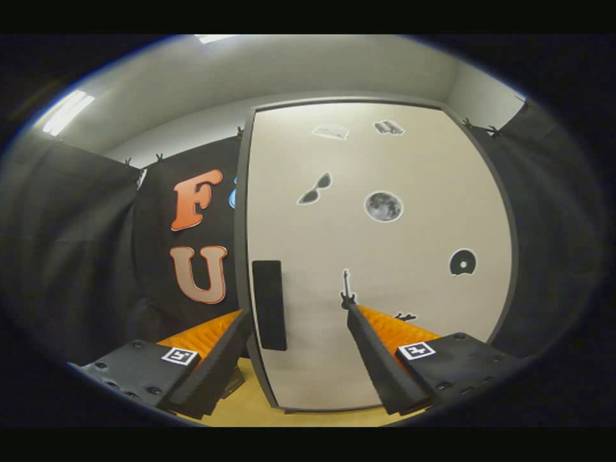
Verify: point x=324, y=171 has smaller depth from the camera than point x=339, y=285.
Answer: No.
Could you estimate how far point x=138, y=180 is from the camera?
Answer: ~95.3 centimetres.
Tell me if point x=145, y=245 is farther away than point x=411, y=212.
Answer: Yes.
